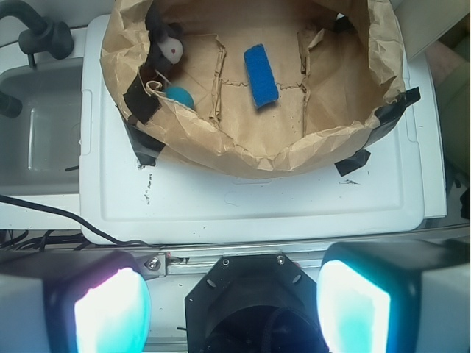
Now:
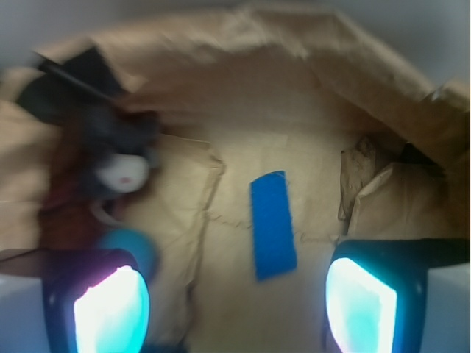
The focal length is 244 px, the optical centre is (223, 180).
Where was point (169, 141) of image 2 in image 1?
[189, 41]
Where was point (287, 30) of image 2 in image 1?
out of view
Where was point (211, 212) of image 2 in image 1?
[222, 78]
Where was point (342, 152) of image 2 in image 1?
[297, 33]
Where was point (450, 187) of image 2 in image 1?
[356, 29]
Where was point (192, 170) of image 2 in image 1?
[207, 56]
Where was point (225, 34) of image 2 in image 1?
out of view
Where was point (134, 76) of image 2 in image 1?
out of view
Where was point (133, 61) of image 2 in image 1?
out of view
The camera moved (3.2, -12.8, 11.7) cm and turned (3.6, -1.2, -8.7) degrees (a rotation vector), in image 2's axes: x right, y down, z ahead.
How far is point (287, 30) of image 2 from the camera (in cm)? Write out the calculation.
Same point in image 1: out of view, so can't triangulate
Depth ≈ 10.5 cm
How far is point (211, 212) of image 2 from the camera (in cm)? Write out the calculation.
Same point in image 1: (222, 78)
Lens distortion: small
With the camera's turn undone = (222, 78) rotated by (-3.6, 1.2, 8.7) degrees = (241, 97)
Shift in y = 97 − 212 = -115 px
Pixels from centre = 97 − 180 = -83 px
Depth = (focal length × move down − pixels from centre × move ahead) / shift = (244 × (-12.8) − (-83) × 11.7) / (-115) = (-3123.2 − (-971.1)) / (-115) = -2152.1 / (-115) = 18.7 cm
